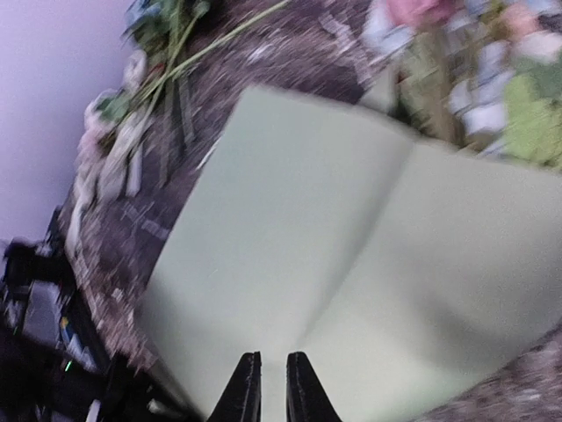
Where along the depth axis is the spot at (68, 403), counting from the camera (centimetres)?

17.7

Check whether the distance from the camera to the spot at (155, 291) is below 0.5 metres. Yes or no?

yes

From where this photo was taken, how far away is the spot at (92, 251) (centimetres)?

43.9

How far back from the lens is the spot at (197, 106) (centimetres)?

37.1

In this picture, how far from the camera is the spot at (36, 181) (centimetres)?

57.5

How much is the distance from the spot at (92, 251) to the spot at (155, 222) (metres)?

0.186

